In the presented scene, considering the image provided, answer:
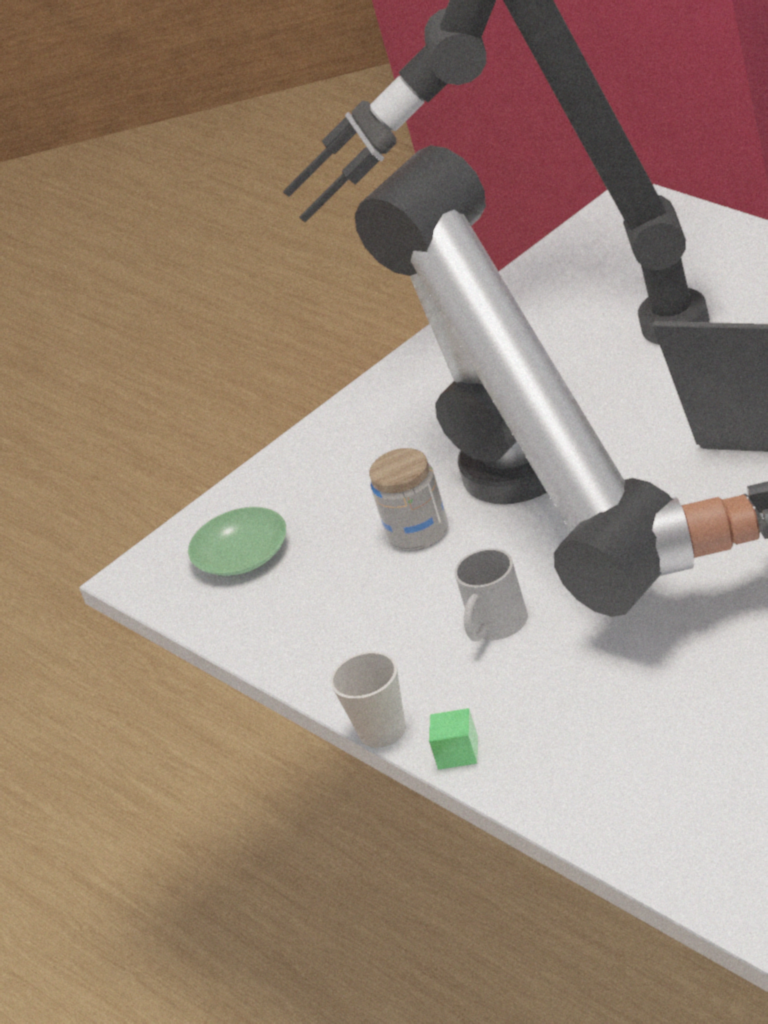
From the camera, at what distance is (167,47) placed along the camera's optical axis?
568.9cm

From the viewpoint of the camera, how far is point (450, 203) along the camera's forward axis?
3123 mm

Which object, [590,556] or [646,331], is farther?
[646,331]

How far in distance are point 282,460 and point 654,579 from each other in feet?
2.243

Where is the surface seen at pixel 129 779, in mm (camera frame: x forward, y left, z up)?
(4159, 383, -403)

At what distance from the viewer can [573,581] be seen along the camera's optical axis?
299.9 cm

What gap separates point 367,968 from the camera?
146.84 inches

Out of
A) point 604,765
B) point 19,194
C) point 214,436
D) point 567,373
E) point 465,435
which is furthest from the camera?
point 19,194

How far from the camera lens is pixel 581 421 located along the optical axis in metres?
3.026

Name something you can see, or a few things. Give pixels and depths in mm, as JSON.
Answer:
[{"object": "cube", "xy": [453, 738], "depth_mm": 2942}, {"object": "mug", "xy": [490, 595], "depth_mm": 3078}]

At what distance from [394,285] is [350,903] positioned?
1.557m

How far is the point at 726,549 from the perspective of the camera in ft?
9.821

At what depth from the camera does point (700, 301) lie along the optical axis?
3481mm

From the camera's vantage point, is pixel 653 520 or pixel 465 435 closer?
pixel 653 520

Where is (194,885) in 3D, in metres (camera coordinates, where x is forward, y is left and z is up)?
(3.942, 0.271, -0.533)

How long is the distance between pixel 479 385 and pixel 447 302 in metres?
0.171

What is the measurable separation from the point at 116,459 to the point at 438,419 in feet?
5.372

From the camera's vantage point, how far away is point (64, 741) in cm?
426.8
